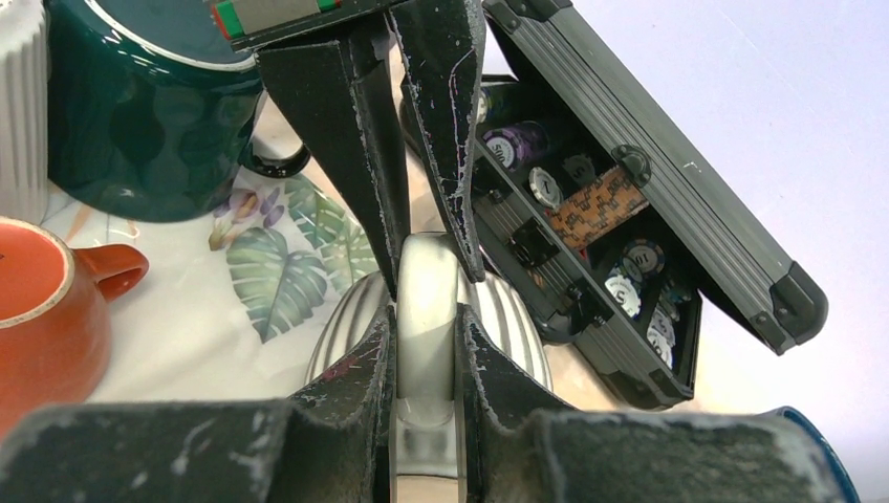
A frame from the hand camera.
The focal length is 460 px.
Q1. If this photo were cropped to just its left half, would most of the dark green mug at (x=155, y=91) survive the crop?
(a) no
(b) yes
A1. b

Q2. Suppose a robot drags the leaf-print tray at (x=220, y=319) a little to the left. Relative to the image, is that away from the centre or toward the centre?
(a) away from the centre
(b) toward the centre
A2. a

Q3. Which way should the dark green mug at (x=155, y=91) slide to reach the nearer side edge of the photo, right or left?
(a) right
(b) left
A3. b

